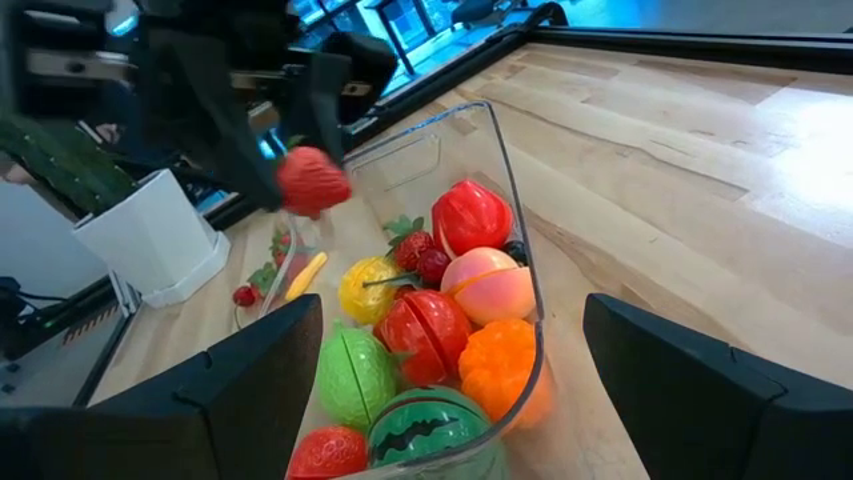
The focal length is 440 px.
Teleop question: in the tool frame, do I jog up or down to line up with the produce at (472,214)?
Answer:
down
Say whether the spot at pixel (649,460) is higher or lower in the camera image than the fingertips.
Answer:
lower
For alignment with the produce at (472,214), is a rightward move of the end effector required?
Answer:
yes
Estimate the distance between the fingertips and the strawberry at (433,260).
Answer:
~7.2 inches
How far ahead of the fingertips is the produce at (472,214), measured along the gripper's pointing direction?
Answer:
~7.5 inches
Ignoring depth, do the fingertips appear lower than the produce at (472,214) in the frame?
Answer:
yes
